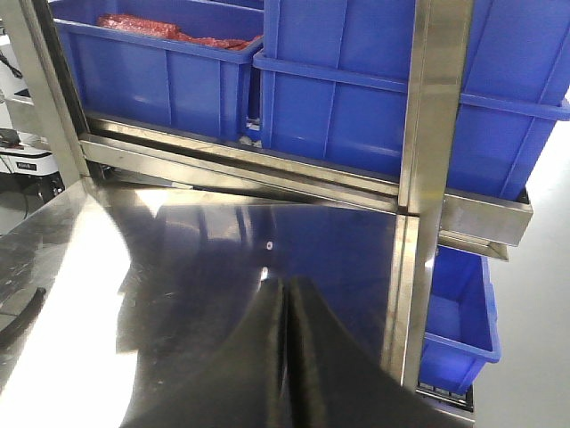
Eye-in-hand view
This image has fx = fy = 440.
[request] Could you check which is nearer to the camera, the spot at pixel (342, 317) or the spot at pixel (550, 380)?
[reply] the spot at pixel (342, 317)
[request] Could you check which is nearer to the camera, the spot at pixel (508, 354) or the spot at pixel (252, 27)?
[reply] the spot at pixel (252, 27)
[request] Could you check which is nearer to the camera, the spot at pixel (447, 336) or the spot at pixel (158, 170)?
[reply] the spot at pixel (158, 170)
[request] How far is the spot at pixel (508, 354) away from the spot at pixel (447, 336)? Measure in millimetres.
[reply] 373 millimeters
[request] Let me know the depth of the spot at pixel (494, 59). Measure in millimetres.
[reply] 612 millimeters
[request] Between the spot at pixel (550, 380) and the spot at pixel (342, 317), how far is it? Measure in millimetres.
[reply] 1174 millimeters
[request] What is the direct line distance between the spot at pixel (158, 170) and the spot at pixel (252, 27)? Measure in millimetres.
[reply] 427 millimeters
